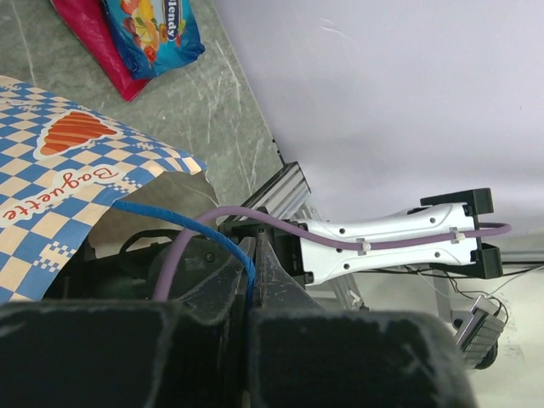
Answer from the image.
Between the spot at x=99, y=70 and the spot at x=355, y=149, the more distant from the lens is the spot at x=355, y=149.
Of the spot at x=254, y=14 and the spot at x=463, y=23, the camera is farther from the spot at x=254, y=14.
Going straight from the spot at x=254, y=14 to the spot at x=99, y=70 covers 374 millimetres.
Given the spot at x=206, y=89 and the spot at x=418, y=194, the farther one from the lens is the spot at x=418, y=194.
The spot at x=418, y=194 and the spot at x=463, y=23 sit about 346 millimetres from each other.
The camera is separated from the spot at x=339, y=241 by 315 millimetres.
